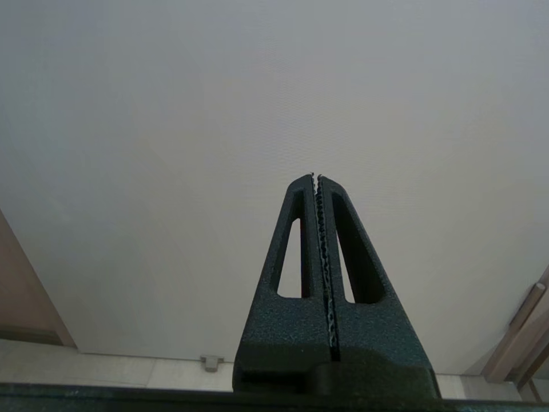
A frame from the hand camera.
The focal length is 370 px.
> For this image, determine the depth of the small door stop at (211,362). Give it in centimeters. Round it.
Around 82cm.
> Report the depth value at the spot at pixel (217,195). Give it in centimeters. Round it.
Around 55cm.
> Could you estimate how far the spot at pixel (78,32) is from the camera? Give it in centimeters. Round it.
Around 43cm.
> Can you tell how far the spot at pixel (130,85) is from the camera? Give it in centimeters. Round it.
Around 46cm.
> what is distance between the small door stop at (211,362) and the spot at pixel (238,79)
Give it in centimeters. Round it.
Around 63cm.
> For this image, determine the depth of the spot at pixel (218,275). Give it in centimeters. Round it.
Around 66cm.
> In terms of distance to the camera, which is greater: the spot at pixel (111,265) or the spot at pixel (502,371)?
The spot at pixel (502,371).
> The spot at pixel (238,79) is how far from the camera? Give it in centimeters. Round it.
Around 44cm.
